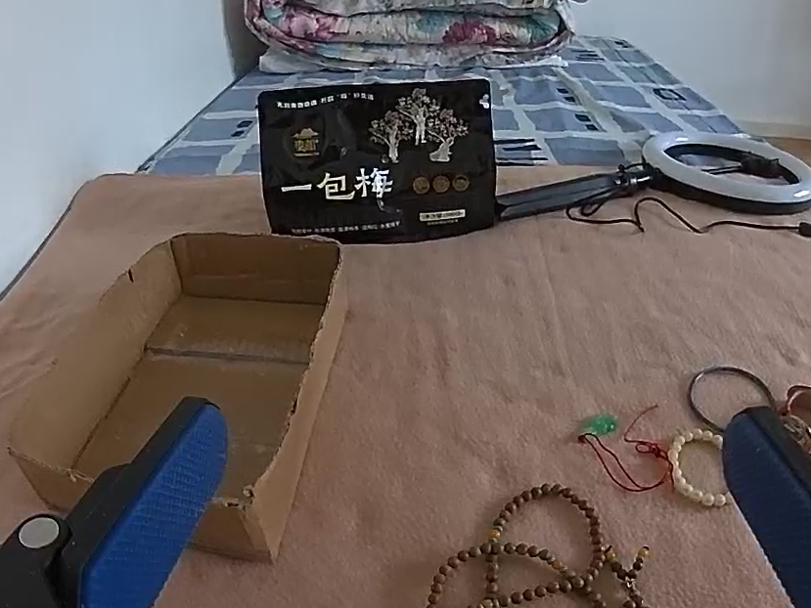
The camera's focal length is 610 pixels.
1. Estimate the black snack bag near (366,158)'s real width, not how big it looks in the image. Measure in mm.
160
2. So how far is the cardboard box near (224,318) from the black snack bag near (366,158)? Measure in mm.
212
